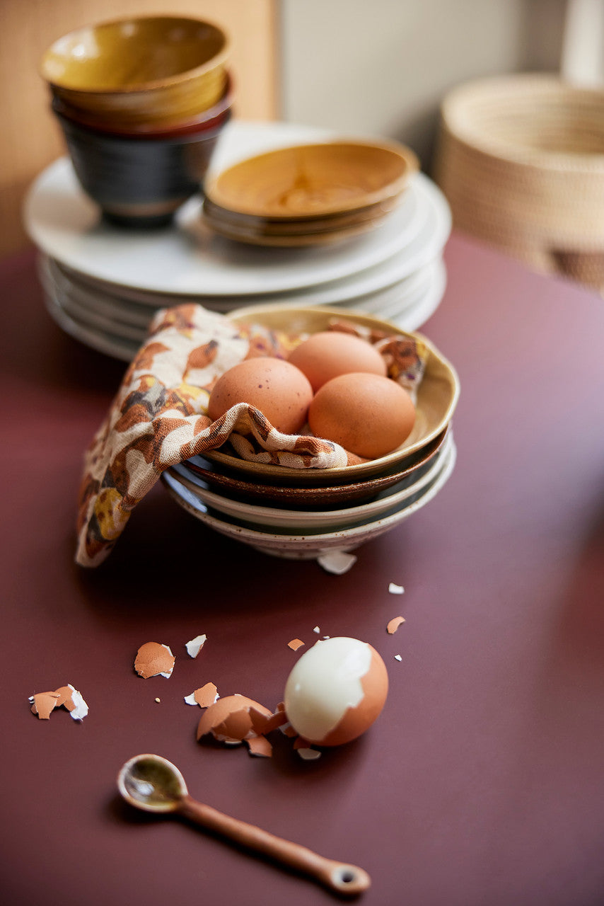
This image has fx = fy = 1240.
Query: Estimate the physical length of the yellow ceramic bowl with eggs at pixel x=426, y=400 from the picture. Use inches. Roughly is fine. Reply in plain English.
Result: I make the yellow ceramic bowl with eggs at pixel x=426, y=400 about 5 inches.
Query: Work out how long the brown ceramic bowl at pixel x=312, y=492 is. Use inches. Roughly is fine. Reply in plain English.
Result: I'd say 5 inches.
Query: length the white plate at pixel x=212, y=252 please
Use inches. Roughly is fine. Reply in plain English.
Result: 11 inches end to end.
